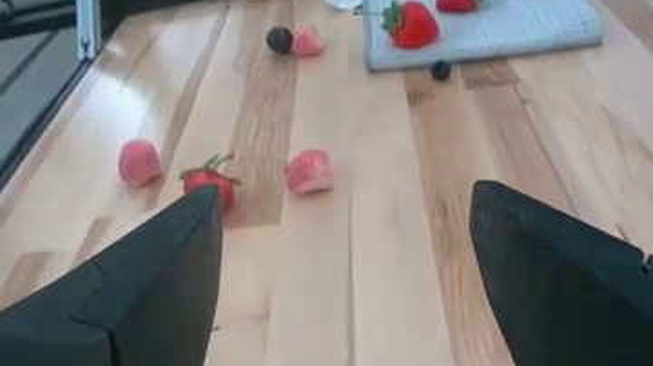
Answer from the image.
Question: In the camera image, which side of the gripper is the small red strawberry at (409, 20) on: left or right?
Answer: right

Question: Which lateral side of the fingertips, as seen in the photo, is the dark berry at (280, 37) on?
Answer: left

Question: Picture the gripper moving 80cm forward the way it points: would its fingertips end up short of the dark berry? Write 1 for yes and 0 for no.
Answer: 0

